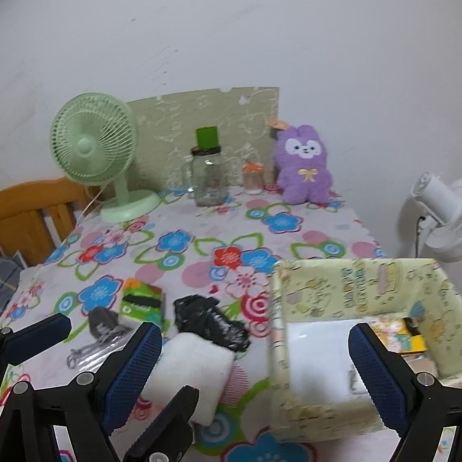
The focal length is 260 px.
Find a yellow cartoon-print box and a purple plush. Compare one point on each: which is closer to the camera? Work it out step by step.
Yellow cartoon-print box: at (360, 287), depth: about 26.3 cm
Purple plush: at (302, 167), depth: about 56.9 cm
Depths: 26.3 < 56.9
Answer: yellow cartoon-print box
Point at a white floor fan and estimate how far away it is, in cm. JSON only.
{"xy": [451, 217], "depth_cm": 57.3}
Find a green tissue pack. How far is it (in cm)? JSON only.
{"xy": [141, 300], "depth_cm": 30.0}
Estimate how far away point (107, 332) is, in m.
0.250
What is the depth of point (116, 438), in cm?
18.0
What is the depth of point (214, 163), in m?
0.547
